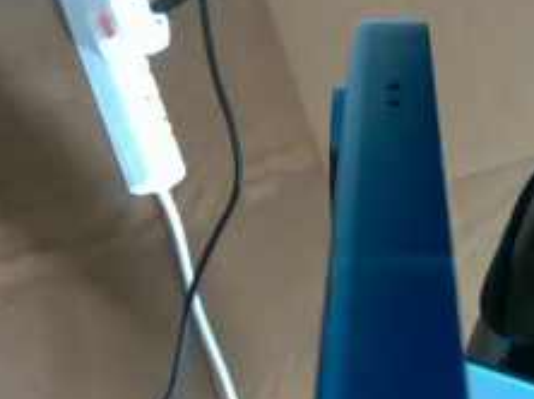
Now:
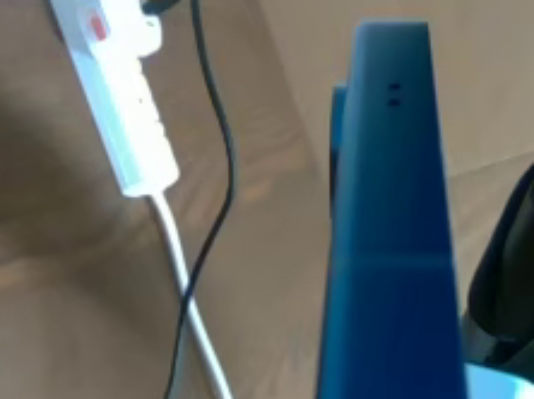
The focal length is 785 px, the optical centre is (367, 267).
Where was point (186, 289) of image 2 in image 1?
[190, 286]
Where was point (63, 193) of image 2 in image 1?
[70, 190]
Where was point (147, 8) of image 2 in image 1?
[156, 6]
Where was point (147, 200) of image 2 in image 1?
[154, 198]
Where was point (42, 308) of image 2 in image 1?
[48, 305]
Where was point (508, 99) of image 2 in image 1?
[515, 101]
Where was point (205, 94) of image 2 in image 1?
[212, 93]
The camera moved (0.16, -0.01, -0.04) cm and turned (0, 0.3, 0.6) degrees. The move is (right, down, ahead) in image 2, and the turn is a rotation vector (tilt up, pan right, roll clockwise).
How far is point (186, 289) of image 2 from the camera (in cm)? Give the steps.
Same point in image 1: (190, 286)
Lens distortion: small
Without the rotation = (190, 286) rotated by (0, -0.3, -0.6) degrees = (186, 288)
Parallax in y = 288 - 289 = -1 px, too small to triangulate
Estimated depth ~ 65.0 cm
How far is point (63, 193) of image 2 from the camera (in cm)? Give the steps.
Same point in image 1: (70, 190)
Lens distortion: small
Without the rotation = (70, 190) rotated by (0, -0.3, -0.6) degrees = (64, 193)
Parallax in x = 64 - 63 = 1 px, too small to triangulate
Estimated depth ~ 54.4 cm
